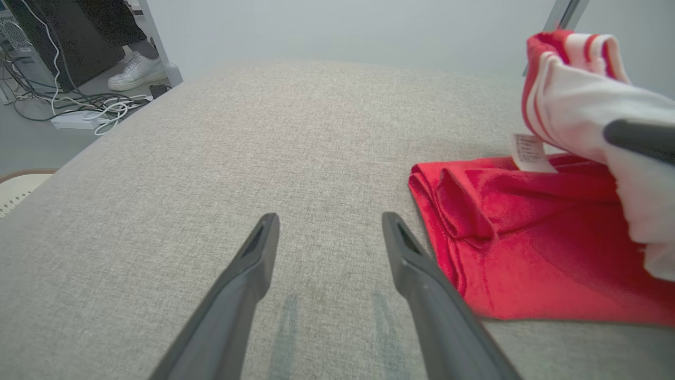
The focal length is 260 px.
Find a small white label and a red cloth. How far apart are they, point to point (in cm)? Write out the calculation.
Small white label: pixel (523, 151), depth: about 15.7 cm
Red cloth: pixel (540, 256), depth: about 14.3 cm
Gap across the image: about 6.3 cm
Depth gap = 15.7 - 14.3 = 1.4 cm
Straight-line distance = sqrt(gap across the image^2 + depth gap^2) = sqrt(6.3^2 + 1.4^2) = 6.5 cm
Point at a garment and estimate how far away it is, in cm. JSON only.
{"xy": [108, 13], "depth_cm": 103.7}
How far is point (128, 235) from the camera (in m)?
0.170
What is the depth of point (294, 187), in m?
0.190
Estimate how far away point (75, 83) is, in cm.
104.1
